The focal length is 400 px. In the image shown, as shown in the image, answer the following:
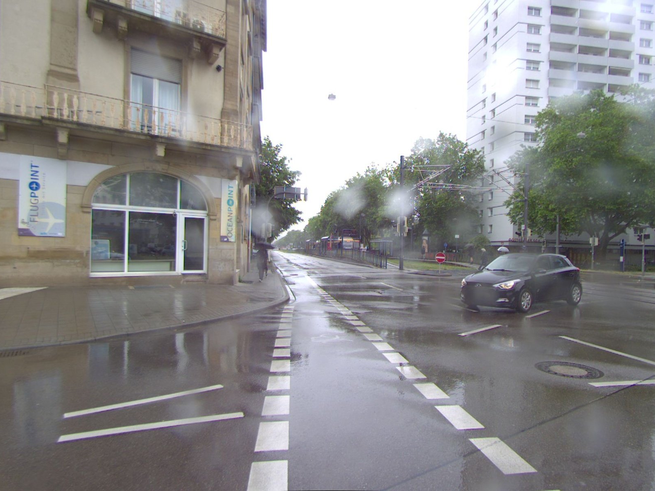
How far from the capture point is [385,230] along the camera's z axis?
7822 cm

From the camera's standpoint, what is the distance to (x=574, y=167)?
45.0 meters

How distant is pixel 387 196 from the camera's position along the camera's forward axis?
7640 centimetres

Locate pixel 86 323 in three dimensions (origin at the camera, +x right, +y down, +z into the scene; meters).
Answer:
(-7.51, 2.35, 12.70)

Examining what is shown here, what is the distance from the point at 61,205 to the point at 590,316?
14404 millimetres

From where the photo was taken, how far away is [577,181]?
4358cm

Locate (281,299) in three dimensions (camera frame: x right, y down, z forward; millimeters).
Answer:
(-1335, 1504, 11736)

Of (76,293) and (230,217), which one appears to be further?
(230,217)

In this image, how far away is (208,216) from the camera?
14.5 metres

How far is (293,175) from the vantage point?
1808 inches

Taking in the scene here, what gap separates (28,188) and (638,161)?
49689mm

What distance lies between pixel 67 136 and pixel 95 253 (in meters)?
3.50

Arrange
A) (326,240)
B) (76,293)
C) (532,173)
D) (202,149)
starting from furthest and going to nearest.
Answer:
(326,240) → (532,173) → (202,149) → (76,293)

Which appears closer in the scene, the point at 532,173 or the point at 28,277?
the point at 28,277

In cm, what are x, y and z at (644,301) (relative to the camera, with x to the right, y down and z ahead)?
(933, 158, 1168)

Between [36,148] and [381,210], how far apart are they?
64736 millimetres

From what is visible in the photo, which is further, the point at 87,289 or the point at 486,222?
the point at 486,222

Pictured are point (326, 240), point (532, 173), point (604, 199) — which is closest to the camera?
point (604, 199)

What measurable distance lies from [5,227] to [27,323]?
266 cm

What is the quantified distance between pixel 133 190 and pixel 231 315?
678 centimetres

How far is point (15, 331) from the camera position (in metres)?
11.6

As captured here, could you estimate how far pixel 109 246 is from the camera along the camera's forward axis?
13.1 meters

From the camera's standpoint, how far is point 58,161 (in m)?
12.1
